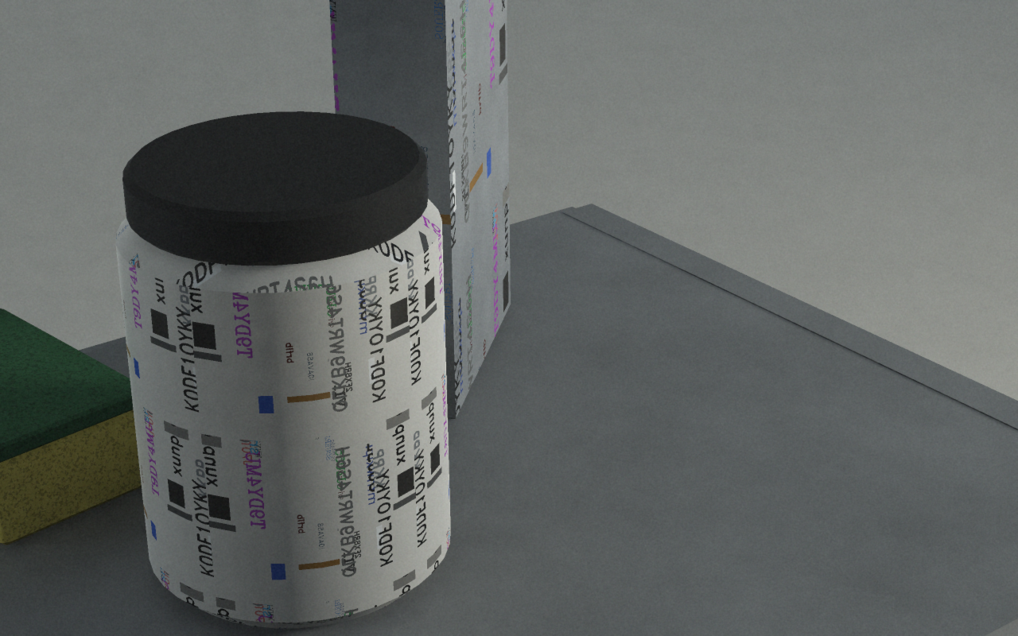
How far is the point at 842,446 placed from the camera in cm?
62.9

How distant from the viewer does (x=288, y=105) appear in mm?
1891

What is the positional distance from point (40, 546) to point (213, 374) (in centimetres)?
11.5

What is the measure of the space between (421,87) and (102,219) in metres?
1.072

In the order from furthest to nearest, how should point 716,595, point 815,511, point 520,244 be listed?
1. point 520,244
2. point 815,511
3. point 716,595

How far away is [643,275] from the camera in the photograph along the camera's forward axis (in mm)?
757

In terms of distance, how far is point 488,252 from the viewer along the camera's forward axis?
68.2 centimetres

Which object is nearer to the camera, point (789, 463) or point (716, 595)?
point (716, 595)

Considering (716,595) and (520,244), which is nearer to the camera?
(716,595)

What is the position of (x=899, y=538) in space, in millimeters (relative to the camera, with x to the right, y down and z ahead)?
(118, 67, 576)

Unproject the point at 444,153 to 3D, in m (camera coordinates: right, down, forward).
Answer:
(-0.021, -0.052, 0.608)

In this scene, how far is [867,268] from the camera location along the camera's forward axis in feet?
4.958

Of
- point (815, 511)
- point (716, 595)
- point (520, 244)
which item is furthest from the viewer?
point (520, 244)

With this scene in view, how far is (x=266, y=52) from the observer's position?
80.85 inches

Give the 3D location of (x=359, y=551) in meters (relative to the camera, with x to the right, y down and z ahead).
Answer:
(-0.041, 0.064, 0.525)

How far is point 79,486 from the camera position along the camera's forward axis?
1.933 ft

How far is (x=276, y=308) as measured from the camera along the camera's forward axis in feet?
1.602

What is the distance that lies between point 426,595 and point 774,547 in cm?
10.6

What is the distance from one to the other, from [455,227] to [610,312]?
11.9 cm

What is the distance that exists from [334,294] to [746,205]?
1.174 metres

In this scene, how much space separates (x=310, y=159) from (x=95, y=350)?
21.5 cm

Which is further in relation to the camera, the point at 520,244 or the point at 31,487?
the point at 520,244

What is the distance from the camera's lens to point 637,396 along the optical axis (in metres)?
0.663
